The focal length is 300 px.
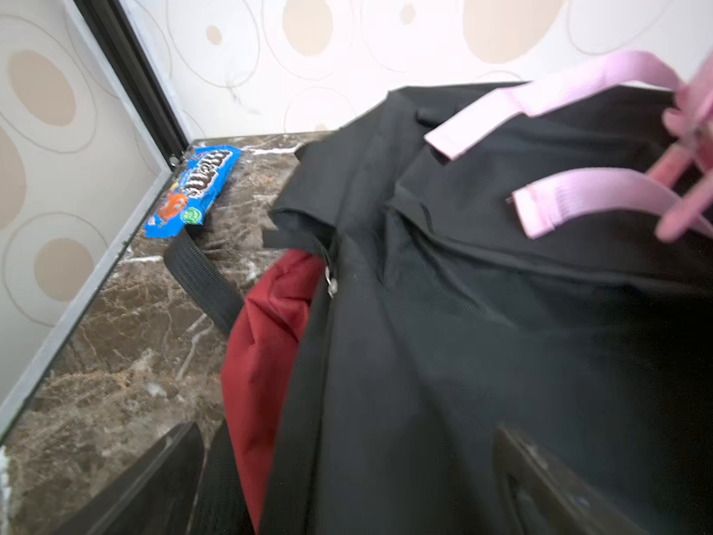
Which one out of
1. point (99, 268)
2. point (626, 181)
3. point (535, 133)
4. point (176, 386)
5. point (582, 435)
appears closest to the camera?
point (582, 435)

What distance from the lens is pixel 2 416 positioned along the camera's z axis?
0.19 m

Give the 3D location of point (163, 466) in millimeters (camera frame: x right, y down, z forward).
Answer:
(-49, 48, 74)

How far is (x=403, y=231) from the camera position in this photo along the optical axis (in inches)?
6.23

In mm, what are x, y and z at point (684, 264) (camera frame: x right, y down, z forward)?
(148, -1, 142)

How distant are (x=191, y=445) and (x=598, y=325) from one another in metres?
0.17

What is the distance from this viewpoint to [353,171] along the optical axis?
18.5 centimetres

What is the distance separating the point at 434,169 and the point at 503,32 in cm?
25.5

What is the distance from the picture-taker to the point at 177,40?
34.0 centimetres

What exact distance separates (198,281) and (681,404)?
0.26 m

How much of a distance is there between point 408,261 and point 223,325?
0.449ft

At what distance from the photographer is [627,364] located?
12.8 cm

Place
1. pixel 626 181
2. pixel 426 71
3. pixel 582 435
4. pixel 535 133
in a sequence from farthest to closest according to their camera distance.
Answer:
pixel 426 71 > pixel 535 133 > pixel 626 181 > pixel 582 435

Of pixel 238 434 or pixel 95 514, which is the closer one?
pixel 95 514

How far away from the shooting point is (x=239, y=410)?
0.13 m

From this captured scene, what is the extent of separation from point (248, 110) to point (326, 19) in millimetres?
138

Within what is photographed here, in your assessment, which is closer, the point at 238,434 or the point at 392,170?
the point at 238,434

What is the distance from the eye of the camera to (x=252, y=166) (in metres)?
0.34

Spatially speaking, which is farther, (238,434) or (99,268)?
(99,268)

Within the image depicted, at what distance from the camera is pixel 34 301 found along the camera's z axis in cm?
25.7

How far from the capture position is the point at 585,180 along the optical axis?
0.541 feet

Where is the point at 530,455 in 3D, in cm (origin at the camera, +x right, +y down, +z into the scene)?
(4.4, 4.5, 7.8)

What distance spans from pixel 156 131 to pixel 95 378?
0.31m
